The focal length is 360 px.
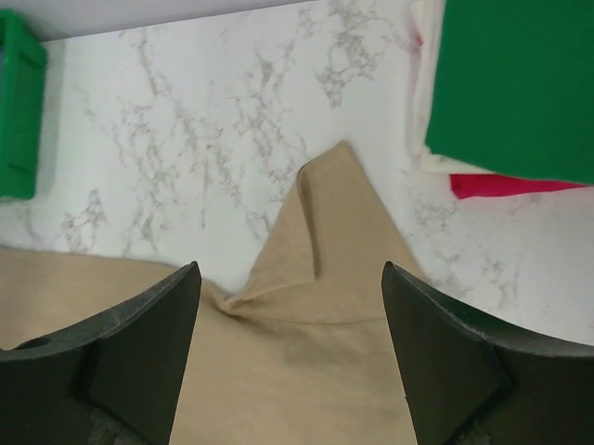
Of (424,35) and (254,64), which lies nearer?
(424,35)

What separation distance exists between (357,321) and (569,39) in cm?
28.9

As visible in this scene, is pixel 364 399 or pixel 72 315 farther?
pixel 72 315

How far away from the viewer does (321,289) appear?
37.1cm

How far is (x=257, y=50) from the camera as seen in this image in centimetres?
43.0

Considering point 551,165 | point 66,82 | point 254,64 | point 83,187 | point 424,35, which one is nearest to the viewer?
point 551,165

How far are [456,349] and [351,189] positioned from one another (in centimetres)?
30.6

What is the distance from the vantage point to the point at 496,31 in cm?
28.0

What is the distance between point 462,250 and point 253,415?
0.27 m

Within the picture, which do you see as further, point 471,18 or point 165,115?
point 165,115

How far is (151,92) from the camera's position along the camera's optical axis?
0.46 metres

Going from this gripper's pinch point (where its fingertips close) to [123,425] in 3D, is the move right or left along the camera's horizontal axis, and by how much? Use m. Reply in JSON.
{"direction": "left", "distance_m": 0.037}

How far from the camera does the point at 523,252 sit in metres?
0.34

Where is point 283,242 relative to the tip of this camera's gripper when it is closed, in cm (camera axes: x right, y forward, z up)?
(-1.1, 23.8, 0.0)

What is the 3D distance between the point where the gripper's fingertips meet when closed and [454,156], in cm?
20.4

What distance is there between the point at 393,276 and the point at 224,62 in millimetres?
392

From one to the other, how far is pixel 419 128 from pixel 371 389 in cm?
25.1

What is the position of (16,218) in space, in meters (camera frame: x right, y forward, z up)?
(-0.368, 0.473, 0.007)

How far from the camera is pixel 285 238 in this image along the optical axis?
1.271ft

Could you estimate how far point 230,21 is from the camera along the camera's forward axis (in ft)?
1.46

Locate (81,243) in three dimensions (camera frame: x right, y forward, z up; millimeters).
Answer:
(-264, 444, -25)

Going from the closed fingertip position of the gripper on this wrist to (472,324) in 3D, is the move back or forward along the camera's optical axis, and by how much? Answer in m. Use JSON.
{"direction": "back", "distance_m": 0.064}

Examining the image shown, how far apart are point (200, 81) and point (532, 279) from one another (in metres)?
0.42

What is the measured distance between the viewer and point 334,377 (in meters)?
0.35

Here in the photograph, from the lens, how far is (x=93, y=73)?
0.48 m

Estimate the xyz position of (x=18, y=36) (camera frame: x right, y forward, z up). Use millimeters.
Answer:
(-346, 449, 233)

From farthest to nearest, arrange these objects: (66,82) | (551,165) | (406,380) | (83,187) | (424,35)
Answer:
(66,82), (83,187), (424,35), (551,165), (406,380)
